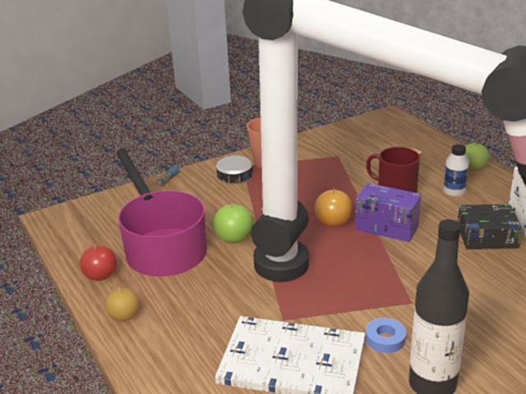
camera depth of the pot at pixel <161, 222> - 159cm
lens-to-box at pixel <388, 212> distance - 152cm
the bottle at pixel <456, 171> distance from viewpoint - 165cm
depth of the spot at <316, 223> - 161cm
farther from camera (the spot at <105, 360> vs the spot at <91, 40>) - the spot at <91, 40>
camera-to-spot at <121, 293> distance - 134cm
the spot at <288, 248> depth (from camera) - 139cm
